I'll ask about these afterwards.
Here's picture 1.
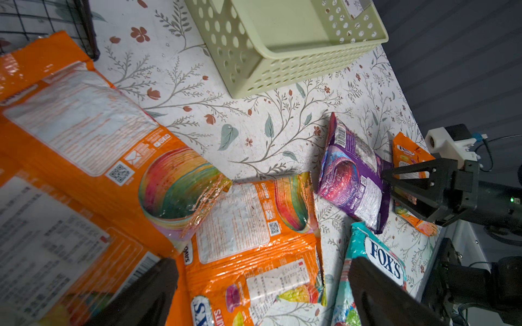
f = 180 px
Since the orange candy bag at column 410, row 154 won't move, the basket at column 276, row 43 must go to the right in the image to meet it.
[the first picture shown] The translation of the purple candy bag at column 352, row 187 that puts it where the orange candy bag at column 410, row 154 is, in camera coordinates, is 19.5 cm right, 4.8 cm up and 14.0 cm forward.
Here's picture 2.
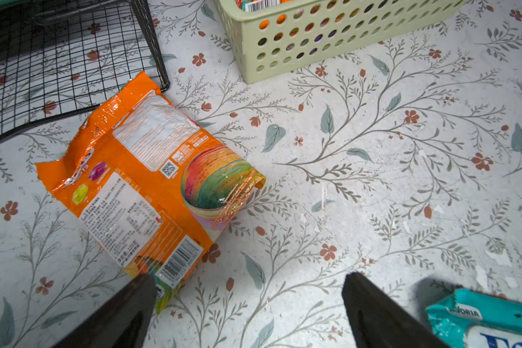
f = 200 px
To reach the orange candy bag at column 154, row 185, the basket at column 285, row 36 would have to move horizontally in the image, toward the left.
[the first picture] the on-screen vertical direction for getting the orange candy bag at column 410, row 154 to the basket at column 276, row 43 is up
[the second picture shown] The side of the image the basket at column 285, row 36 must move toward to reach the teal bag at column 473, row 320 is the right.
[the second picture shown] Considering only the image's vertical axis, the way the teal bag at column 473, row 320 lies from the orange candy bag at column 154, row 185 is down.
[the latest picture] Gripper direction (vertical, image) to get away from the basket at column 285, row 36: down.
